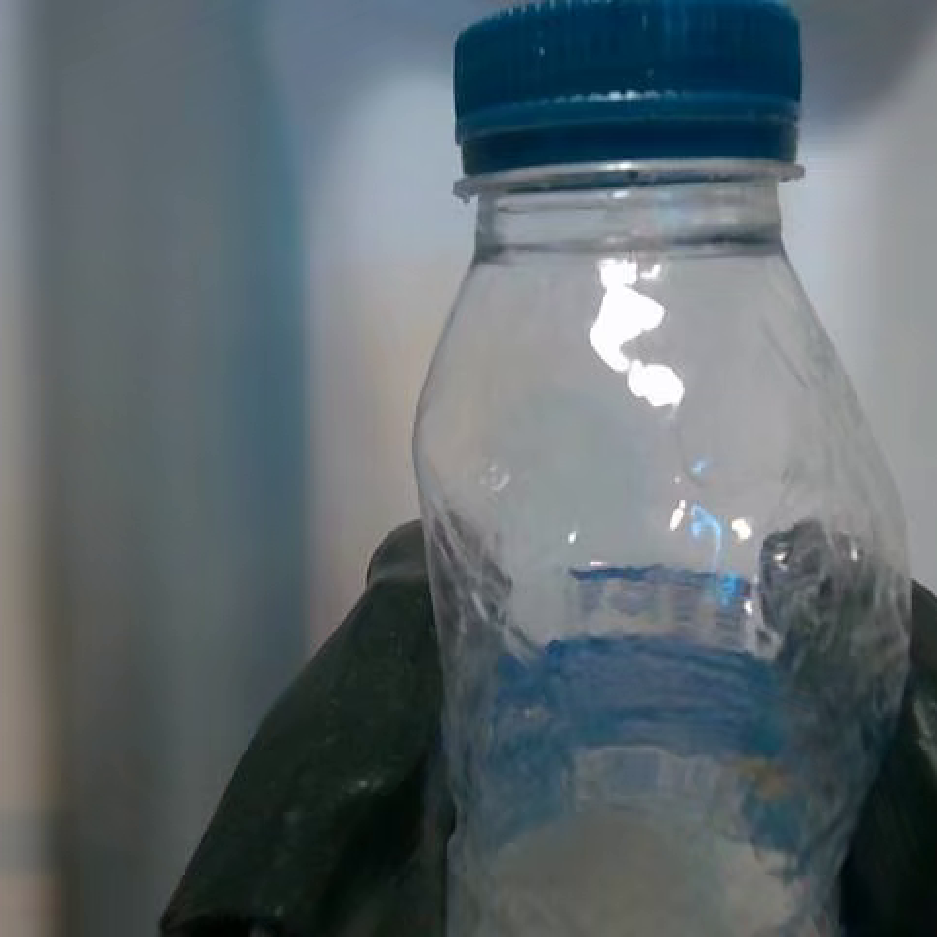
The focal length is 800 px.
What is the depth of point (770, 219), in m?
0.069
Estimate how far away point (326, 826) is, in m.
0.055
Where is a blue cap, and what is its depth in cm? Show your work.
Pixel: (627, 81)
Opposite edges: (455, 90), (800, 75)
Apparent size = sqrt((800 - 455)**2 + (90 - 75)**2) = 345 px
Physical size ~ 2.7 cm
Distance from the camera = focal length * physical size / apparent size = 800 * 2.7 / 345 = 6.3 cm
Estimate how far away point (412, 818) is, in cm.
6.1
